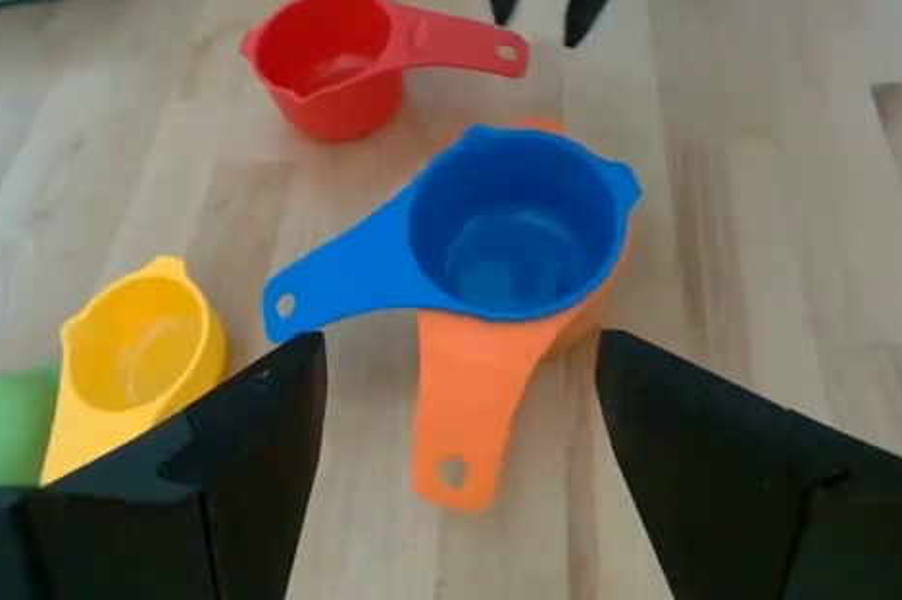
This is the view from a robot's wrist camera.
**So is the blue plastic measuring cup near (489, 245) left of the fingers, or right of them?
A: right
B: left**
A

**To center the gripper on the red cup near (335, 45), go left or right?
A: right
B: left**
B

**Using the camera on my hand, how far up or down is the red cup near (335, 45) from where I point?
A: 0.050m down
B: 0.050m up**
B

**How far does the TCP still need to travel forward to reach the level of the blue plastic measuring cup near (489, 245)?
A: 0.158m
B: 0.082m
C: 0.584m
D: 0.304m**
A

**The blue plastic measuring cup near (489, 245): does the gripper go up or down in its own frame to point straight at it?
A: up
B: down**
B

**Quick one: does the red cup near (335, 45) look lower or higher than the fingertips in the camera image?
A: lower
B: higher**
B

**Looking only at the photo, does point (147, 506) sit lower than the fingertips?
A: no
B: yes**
B

